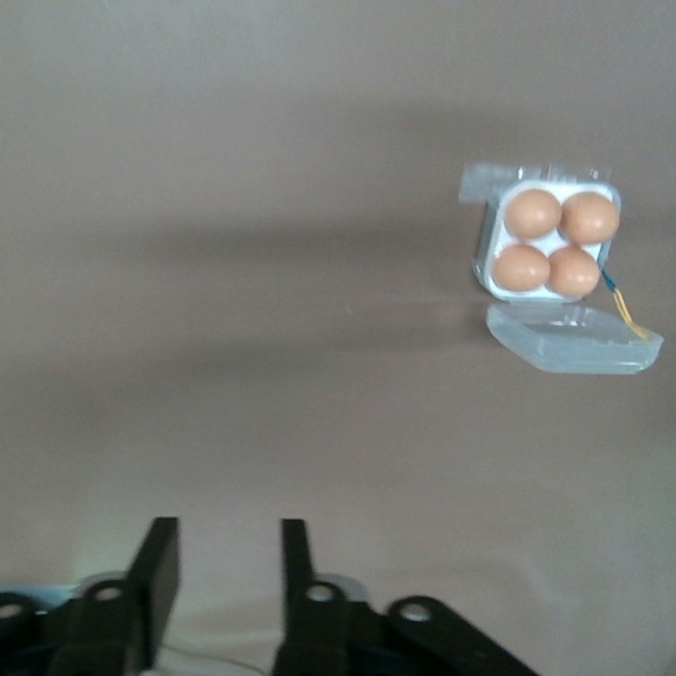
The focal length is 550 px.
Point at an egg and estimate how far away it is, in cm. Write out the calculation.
Location: (520, 268)
Endpoints: (492, 268), (549, 268)
Size in the image = 549 - 492 = 57 px
Actual size: about 4.5 cm
Distance from the camera = focal length * actual size / size in the image = 550 * 4.5 / 57 = 43.4 cm
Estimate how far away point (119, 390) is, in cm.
51.4
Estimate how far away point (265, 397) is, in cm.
52.9
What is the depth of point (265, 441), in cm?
54.9
